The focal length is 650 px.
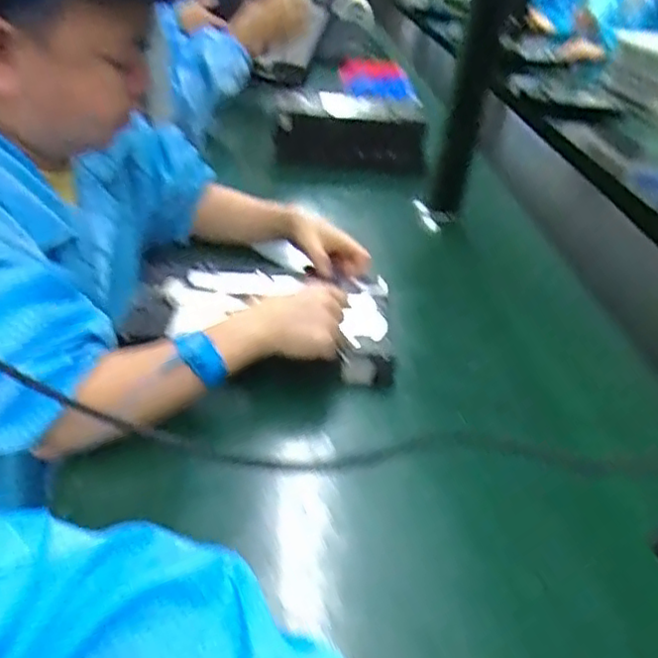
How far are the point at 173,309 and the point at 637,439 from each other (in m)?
0.57

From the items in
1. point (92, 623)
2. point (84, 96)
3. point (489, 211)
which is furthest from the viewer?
point (489, 211)

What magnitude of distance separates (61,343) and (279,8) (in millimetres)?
1017

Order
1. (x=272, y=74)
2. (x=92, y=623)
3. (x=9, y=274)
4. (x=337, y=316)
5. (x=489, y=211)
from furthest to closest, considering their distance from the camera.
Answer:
(x=272, y=74) → (x=489, y=211) → (x=337, y=316) → (x=9, y=274) → (x=92, y=623)

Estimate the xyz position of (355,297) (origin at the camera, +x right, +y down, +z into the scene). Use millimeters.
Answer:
(26, -31, 643)

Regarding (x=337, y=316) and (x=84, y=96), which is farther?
(x=337, y=316)

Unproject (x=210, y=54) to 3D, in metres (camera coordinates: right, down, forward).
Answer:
(-0.201, -0.468, 1.112)

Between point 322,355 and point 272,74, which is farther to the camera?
point 272,74

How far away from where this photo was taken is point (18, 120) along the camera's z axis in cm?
49.0

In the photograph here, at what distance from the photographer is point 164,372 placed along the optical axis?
0.48m

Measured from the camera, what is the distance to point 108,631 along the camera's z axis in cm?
27.8

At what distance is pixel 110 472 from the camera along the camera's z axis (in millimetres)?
474

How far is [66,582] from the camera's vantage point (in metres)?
0.29

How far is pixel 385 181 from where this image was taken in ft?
3.48

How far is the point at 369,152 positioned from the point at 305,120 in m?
0.11

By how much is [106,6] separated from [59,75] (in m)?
0.06

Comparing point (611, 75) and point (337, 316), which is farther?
point (611, 75)

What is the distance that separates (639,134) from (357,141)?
1.33 metres

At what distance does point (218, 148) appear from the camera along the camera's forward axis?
3.575 ft

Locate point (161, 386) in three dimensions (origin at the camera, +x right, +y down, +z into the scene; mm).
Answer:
(-123, 42, 478)

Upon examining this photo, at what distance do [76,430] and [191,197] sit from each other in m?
0.39

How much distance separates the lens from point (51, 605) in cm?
28.2

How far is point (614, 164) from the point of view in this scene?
2.07 m
